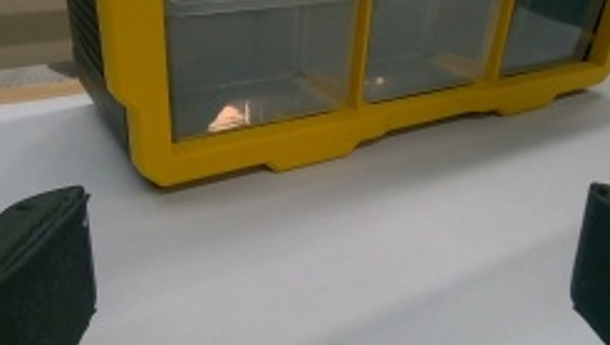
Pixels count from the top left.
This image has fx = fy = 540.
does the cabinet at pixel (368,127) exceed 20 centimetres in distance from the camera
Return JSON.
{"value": true}

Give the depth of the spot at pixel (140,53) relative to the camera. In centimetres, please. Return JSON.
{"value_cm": 23.2}

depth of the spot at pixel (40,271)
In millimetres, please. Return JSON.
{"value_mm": 76}

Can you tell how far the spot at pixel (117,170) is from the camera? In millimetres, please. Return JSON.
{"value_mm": 297}

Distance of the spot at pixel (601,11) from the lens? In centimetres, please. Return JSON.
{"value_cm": 43.2}

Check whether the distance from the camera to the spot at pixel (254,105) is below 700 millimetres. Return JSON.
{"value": true}

